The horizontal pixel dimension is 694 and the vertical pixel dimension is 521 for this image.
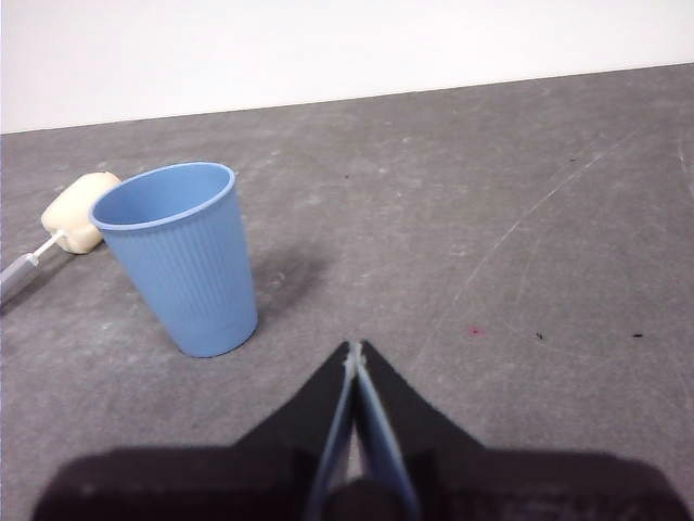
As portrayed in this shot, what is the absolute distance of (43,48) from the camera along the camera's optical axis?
30.71 inches

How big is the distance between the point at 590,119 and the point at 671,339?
342mm

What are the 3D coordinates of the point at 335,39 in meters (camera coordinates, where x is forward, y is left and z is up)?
(0.704, 0.029, 0.315)

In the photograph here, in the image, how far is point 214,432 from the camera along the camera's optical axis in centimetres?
26.9

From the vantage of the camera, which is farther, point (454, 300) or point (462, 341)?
point (454, 300)

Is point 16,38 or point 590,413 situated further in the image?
point 16,38

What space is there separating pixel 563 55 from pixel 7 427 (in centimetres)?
72.3

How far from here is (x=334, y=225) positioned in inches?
17.20

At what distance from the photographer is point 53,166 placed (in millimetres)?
690

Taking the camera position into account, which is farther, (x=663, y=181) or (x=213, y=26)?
(x=213, y=26)

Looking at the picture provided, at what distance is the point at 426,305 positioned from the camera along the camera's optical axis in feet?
1.078

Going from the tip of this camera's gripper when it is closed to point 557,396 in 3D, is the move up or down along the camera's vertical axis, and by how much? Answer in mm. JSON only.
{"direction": "down", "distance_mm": 45}

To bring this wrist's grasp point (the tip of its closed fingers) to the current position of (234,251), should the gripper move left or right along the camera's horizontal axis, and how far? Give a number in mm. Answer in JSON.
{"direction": "left", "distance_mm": 71}

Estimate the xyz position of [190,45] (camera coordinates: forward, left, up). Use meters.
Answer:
(0.741, 0.249, 0.323)

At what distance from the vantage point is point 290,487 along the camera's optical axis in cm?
5.3

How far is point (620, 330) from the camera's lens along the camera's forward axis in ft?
0.929

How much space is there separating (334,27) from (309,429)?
2.320ft

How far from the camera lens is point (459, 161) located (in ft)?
1.663

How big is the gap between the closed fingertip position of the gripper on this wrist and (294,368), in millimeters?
175

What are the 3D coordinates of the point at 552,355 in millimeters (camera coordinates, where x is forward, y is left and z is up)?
(276, -111, -54)

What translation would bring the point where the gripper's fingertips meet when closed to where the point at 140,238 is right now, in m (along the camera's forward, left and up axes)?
(0.122, 0.112, 0.037)

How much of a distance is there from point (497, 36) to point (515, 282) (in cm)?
46.8

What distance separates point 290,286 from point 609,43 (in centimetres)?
56.4

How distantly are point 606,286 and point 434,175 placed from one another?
21.7 cm

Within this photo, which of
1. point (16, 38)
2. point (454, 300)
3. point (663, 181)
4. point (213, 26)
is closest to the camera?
point (454, 300)

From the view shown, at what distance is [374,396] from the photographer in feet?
0.318

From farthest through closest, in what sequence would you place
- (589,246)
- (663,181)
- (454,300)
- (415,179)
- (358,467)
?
(415,179)
(663,181)
(589,246)
(454,300)
(358,467)
